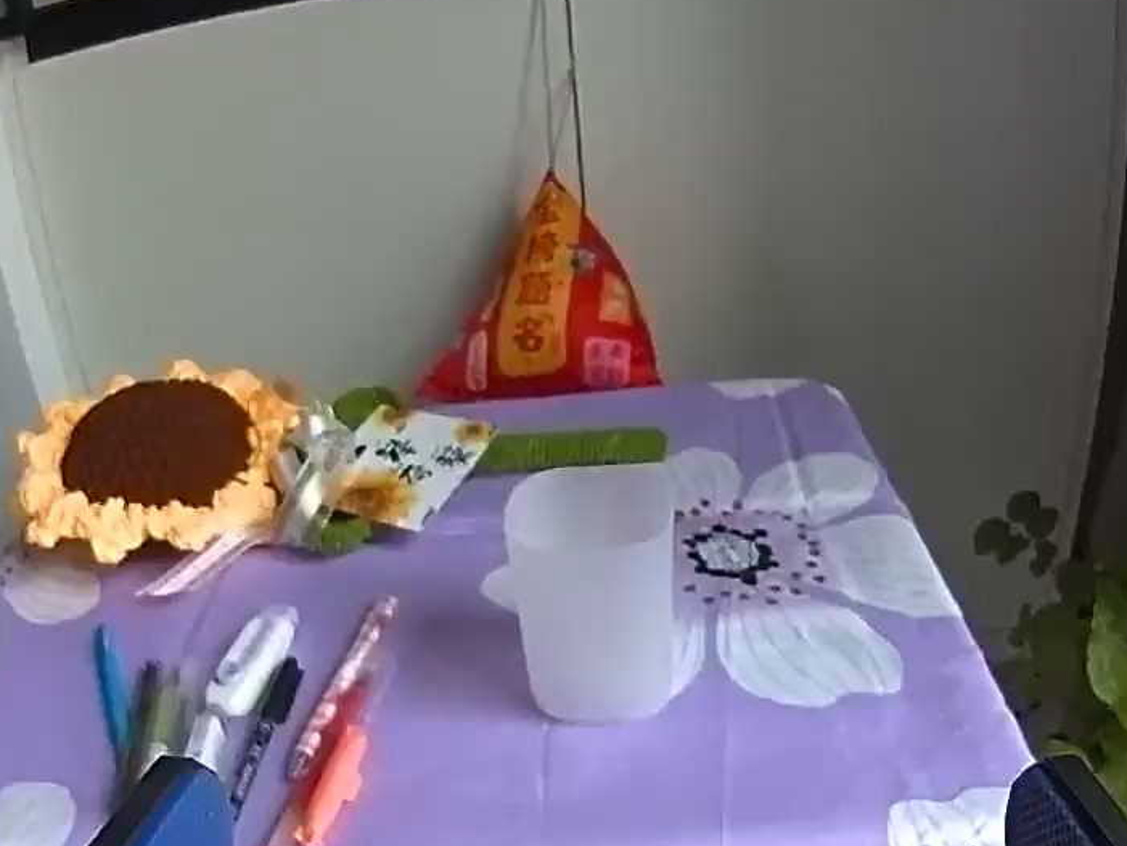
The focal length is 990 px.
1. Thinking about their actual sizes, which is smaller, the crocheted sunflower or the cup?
cup
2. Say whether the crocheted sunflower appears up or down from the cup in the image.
up
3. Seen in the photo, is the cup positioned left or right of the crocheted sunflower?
right
